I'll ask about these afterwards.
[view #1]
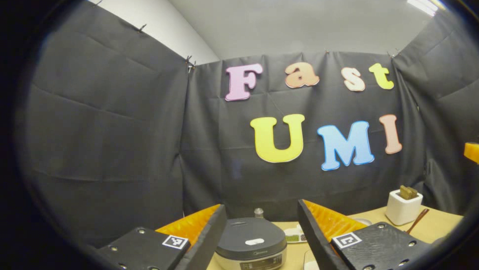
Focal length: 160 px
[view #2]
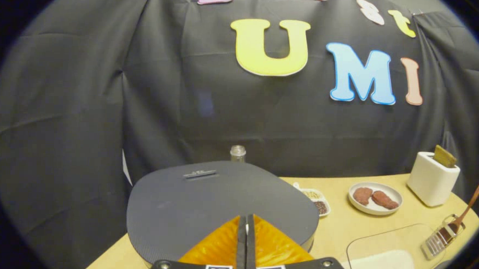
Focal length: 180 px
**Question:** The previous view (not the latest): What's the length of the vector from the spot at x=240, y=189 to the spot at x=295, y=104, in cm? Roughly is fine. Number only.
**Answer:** 74

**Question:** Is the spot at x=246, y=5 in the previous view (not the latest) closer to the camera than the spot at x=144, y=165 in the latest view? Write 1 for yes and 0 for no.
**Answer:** 0

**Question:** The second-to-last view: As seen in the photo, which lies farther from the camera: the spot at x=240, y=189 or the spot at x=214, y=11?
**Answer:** spot at x=214, y=11

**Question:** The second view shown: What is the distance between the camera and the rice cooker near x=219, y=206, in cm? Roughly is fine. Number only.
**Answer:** 17

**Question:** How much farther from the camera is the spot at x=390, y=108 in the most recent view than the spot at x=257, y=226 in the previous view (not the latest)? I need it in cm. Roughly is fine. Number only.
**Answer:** 18

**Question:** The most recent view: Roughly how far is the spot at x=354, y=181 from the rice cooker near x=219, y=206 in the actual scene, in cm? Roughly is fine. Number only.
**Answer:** 63

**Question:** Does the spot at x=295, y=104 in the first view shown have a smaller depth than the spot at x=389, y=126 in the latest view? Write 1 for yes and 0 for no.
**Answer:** 0

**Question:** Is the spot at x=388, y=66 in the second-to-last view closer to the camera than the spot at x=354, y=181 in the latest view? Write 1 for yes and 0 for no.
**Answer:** 0

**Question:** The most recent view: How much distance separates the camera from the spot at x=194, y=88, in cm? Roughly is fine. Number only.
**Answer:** 69

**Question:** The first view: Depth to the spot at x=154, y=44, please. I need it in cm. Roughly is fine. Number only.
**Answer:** 91

